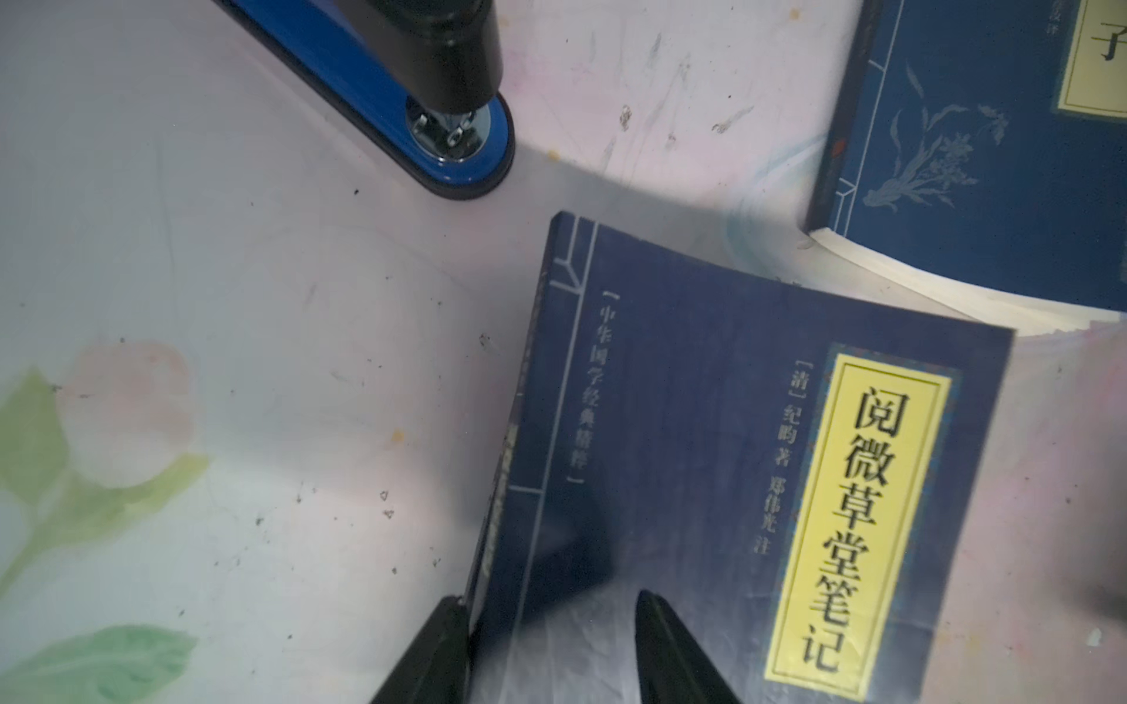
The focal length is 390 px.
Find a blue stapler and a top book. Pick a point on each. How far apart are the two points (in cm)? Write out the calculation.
Blue stapler: at (454, 145), depth ≈ 13.5 cm
Top book: at (702, 440), depth ≈ 9.8 cm
Gap in the image plane ≈ 11.3 cm
Depth gap = 13.5 − 9.8 = 3.7 cm
Total distance = √(gap in the image plane² + depth gap²) = √(11.3² + 3.7²) = 11.9 cm
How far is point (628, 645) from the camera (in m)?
0.092
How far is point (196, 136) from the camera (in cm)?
13.1
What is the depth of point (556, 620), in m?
0.090
